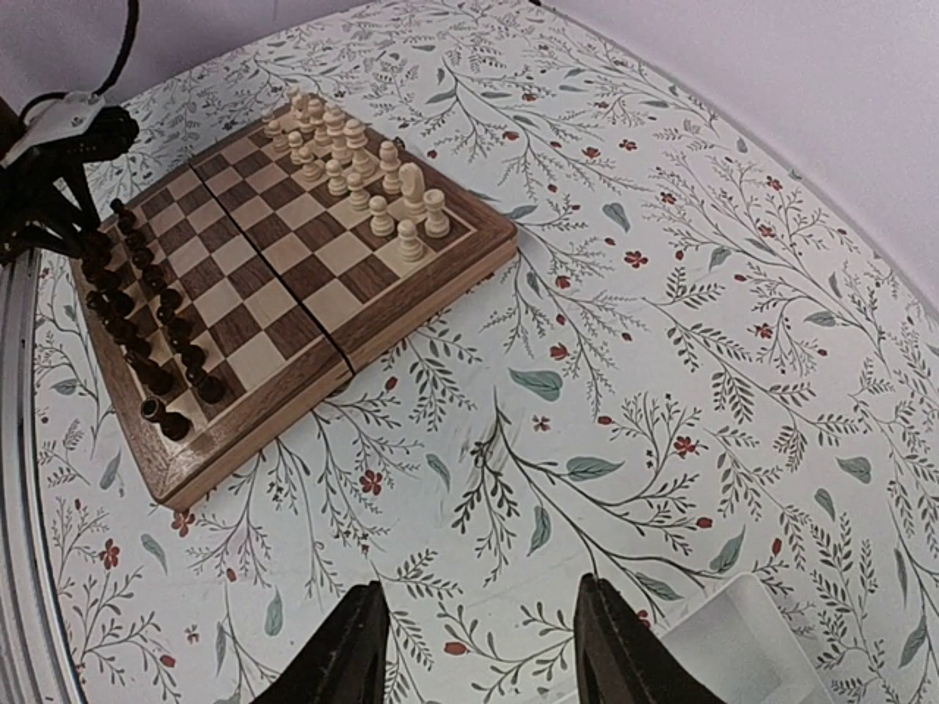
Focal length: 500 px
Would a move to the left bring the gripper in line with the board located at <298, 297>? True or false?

true

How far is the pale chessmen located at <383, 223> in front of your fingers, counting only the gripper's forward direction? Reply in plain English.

266 millimetres more.

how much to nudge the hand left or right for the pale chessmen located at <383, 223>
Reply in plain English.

It's 59 millimetres left.

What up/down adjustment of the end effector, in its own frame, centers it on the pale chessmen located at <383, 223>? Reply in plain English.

Move the gripper 25 millimetres up.

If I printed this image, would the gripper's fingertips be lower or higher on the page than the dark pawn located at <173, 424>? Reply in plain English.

In the image, the gripper's fingertips appear lower than the dark pawn located at <173, 424>.

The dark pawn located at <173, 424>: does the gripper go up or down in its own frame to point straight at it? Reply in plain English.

Shift down.

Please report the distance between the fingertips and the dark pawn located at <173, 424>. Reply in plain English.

Looks like 233 millimetres.

